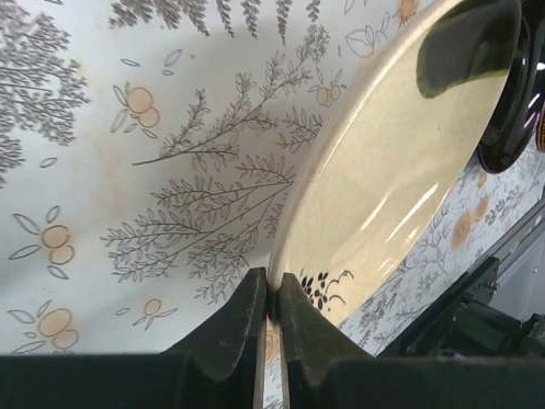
distance from camera to the spot at [345, 195] in meters?
Estimated at 0.166 m.
distance from camera to the spot at [530, 307] in meters?
Estimated at 0.718 m.
distance from camera to the spot at [4, 290] in meters?
Estimated at 0.154 m.
distance from camera to the spot at [460, 140] in meters?
Estimated at 0.211 m.
distance from camera to the spot at [52, 170] in meters?
Estimated at 0.155 m.
